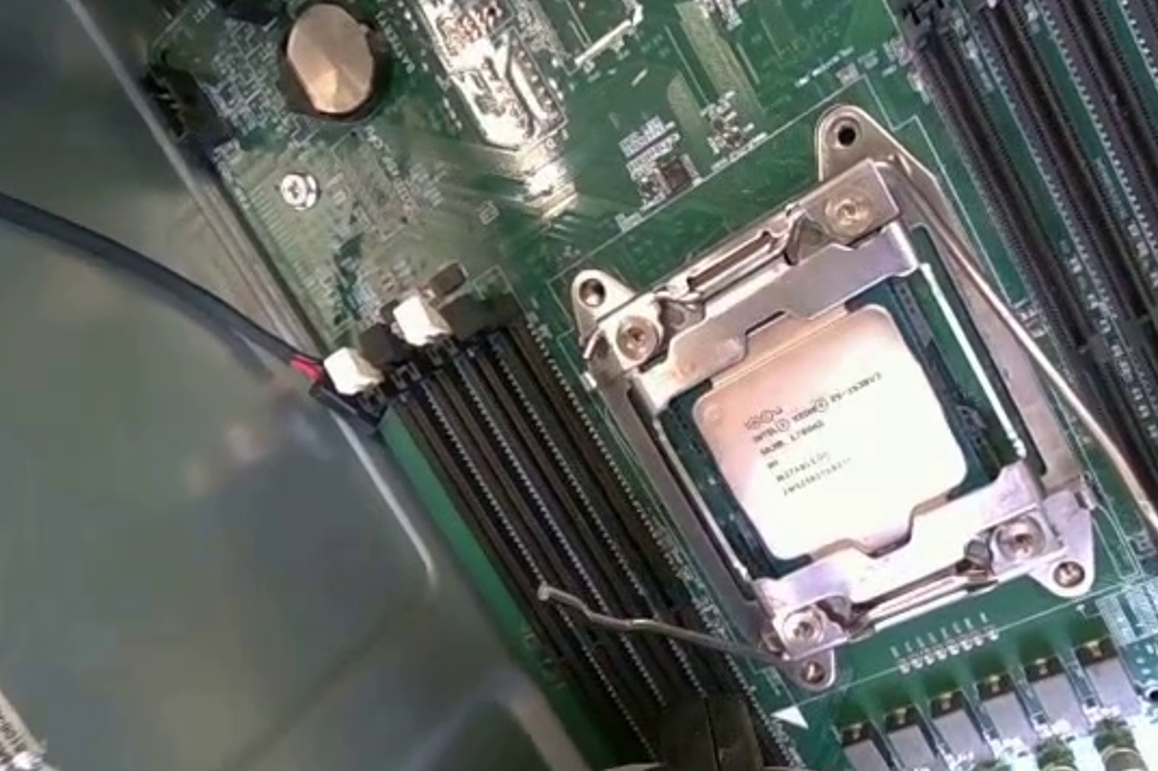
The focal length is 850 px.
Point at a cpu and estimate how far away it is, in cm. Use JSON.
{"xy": [839, 439], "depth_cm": 16.4}
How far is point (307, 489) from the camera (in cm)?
17.7
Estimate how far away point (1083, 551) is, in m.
0.165
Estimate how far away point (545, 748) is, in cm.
21.1
